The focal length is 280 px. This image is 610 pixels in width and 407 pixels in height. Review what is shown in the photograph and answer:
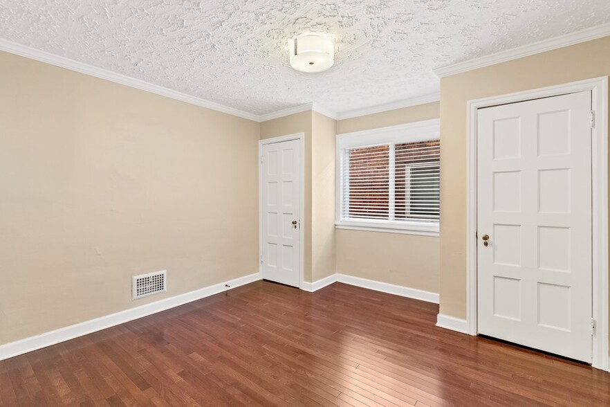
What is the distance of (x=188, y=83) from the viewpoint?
127 inches

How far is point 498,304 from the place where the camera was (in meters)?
2.63

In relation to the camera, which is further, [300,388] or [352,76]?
[352,76]

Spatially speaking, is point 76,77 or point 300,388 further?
point 76,77

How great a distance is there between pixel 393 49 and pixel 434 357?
8.76ft

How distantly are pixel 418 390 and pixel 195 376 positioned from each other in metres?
1.64

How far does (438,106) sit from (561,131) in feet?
4.81

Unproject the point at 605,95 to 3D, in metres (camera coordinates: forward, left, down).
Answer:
(2.18, -2.31, -0.83)

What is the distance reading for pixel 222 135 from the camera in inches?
161

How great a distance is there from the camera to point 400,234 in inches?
153

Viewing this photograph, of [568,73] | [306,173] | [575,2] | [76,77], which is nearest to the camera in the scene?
[575,2]

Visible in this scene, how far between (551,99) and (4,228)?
4731 mm

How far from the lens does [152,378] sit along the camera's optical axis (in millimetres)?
2137

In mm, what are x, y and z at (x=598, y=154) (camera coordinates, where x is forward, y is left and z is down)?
(2201, -2281, -384)

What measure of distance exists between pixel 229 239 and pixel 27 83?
2.67 m

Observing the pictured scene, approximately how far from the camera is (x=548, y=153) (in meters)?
2.39

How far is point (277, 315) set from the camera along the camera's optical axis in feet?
10.6

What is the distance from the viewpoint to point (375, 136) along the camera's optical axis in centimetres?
413

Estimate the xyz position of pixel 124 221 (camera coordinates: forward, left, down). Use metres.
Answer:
(3.10, 1.98, 0.19)

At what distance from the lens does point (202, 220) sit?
3.85m

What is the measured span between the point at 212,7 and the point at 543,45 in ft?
8.74

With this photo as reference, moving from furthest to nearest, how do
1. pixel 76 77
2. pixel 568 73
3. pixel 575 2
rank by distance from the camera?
pixel 76 77
pixel 568 73
pixel 575 2
